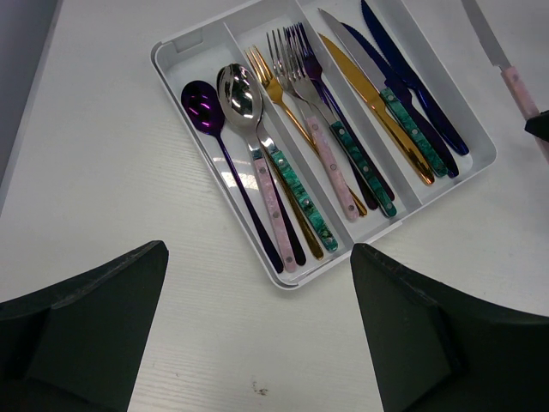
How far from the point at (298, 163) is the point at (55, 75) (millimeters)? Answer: 273
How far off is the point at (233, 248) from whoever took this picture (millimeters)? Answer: 338
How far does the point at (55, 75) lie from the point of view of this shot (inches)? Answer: 13.8
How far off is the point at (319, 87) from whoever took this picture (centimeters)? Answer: 36.0
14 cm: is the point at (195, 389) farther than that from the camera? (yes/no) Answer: Yes
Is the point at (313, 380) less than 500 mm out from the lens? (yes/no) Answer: Yes
